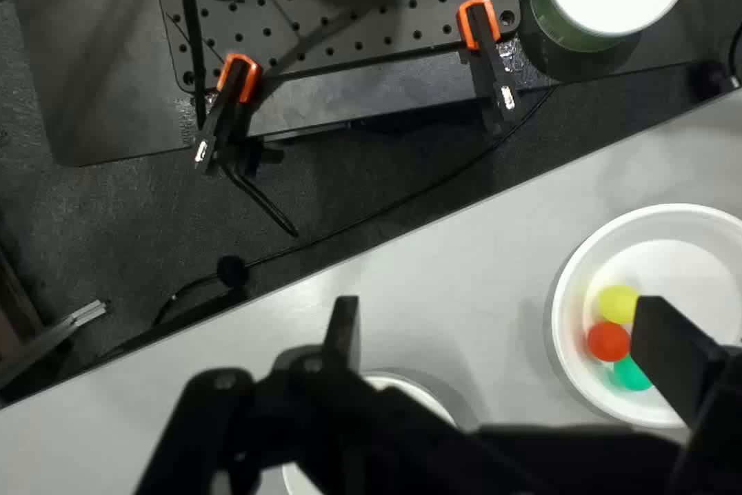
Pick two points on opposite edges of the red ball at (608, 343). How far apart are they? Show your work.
Physical size ≈ 3.7 cm
Opposite edges: (608, 322), (608, 361)
Size in the image = 361 - 322 = 39 px
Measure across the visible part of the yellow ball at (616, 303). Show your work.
Physical size ≈ 3.6 cm
Opposite edges: (612, 322), (620, 285)
Size in the image = √((620 - 612)² + (322 - 285)²) = 38 px
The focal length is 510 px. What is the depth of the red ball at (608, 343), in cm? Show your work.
Distance from the camera = focal length · physical size / size in the image = 510 · 3.7 / 39 = 48.4 cm
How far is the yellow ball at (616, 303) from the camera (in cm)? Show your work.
Distance from the camera = focal length · physical size / size in the image = 510 · 3.6 / 38 = 48.3 cm
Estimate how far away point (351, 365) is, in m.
0.13
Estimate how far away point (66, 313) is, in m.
1.40
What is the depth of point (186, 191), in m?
1.32
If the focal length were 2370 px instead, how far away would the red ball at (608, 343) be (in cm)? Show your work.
Distance from the camera = focal length · physical size / size in the image = 2370 · 3.7 / 39 = 224.8 cm
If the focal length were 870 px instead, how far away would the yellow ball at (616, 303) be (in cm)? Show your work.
Distance from the camera = focal length · physical size / size in the image = 870 · 3.6 / 38 = 82.4 cm
